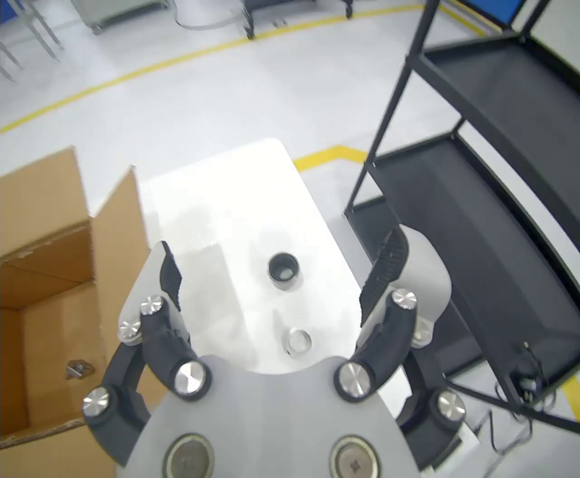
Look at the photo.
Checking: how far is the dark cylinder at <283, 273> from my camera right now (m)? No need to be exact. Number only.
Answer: 0.35
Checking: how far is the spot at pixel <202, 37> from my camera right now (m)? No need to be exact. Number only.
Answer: 1.83
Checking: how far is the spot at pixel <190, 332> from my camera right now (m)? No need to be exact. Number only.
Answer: 0.37
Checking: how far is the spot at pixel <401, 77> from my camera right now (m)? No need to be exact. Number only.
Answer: 0.46
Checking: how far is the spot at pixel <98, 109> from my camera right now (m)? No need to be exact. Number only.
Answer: 1.53
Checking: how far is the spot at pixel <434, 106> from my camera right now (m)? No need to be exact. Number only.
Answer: 1.38
